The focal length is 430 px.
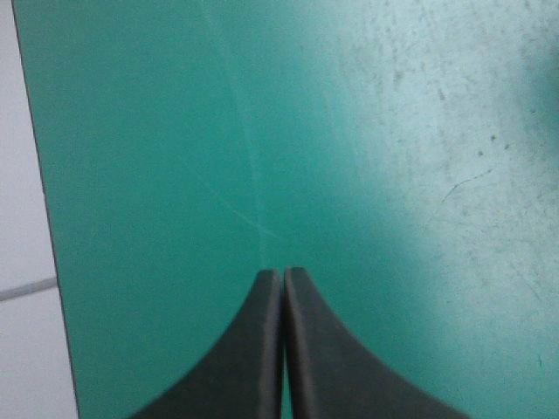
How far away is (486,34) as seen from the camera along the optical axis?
0.304 meters

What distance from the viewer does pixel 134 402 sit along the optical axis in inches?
14.03

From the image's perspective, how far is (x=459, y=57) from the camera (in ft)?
1.010

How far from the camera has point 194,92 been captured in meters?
0.362

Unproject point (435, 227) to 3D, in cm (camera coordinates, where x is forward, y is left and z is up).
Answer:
(30.4, -11.2, -2.8)

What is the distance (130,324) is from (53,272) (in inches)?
3.48

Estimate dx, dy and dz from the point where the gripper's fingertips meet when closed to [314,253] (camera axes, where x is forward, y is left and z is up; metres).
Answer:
(0.206, -0.027, -0.018)

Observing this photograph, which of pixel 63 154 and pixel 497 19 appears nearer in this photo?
pixel 497 19

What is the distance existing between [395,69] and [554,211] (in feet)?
0.471

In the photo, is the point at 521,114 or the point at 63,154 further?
the point at 63,154

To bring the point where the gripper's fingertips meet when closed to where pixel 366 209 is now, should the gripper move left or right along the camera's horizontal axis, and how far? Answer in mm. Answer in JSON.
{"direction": "right", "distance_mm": 65}

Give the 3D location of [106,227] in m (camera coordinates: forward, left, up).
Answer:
(0.374, 0.146, -0.034)

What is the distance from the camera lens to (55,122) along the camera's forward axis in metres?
0.396

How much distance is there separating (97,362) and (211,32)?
294 mm

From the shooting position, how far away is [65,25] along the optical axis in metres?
0.401

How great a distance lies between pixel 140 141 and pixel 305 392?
0.337m

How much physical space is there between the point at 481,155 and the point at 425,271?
8.9 centimetres

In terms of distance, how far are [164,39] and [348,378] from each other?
0.359 metres

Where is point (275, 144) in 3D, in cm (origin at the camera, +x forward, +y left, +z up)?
(34.0, 0.0, 3.4)

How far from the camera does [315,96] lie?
1.095ft

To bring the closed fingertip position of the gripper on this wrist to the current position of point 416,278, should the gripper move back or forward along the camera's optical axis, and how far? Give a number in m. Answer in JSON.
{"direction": "forward", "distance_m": 0.185}

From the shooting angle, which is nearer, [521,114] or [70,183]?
[521,114]

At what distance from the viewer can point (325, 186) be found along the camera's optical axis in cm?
32.7

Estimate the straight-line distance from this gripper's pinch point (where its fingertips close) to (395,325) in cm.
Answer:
21.5

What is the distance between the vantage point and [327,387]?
2.56 inches
